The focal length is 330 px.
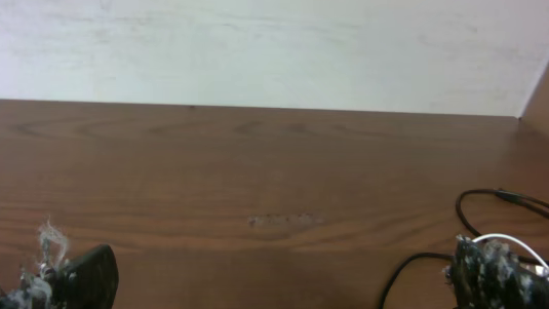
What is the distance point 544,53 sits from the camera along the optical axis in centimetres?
59.9

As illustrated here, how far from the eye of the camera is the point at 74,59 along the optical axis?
1.796 feet

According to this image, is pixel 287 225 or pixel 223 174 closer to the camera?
pixel 287 225

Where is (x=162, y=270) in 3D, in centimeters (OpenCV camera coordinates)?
(-9.9, 10.3, 29.5)

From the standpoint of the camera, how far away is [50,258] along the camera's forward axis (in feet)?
0.98

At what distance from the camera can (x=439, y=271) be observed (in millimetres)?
313

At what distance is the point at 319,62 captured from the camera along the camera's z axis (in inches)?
22.83

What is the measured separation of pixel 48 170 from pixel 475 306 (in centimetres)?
46.3

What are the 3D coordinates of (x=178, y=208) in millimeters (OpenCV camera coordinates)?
(-105, 60, 365)

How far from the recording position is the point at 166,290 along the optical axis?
27.8 centimetres

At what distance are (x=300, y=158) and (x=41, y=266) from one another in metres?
0.32

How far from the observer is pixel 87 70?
1.833 feet

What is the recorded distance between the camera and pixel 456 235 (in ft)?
1.16

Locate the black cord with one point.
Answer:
(541, 204)

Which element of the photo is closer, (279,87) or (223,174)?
(223,174)

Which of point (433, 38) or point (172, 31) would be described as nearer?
point (172, 31)

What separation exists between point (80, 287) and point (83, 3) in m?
0.56

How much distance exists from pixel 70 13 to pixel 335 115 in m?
0.46

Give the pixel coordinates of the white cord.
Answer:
(526, 247)
